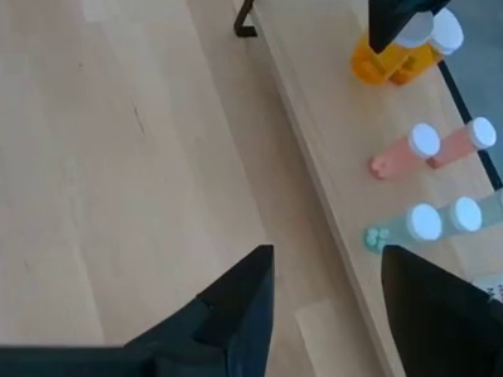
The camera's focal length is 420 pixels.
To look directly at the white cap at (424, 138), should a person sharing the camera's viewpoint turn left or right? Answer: right
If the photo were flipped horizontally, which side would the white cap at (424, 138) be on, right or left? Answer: left
